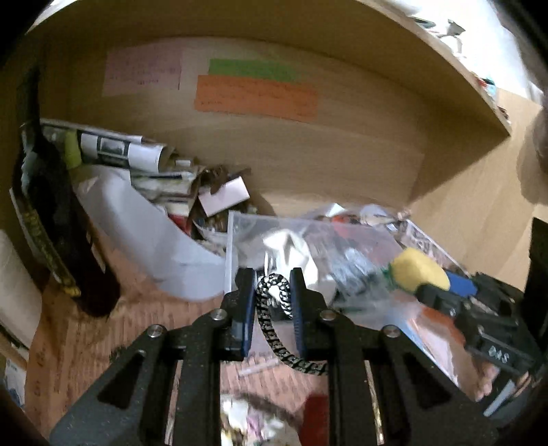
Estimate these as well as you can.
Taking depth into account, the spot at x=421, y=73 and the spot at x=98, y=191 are 433 millimeters apart.
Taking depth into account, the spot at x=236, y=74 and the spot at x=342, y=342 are 354 millimeters apart.
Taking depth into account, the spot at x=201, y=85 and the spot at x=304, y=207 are 310 millimeters apart.
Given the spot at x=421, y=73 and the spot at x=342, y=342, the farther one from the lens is the spot at x=421, y=73.
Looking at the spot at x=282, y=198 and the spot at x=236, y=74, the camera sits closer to the spot at x=236, y=74.
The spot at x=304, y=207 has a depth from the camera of 442 millimeters.
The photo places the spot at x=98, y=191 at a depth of 170 millimeters.
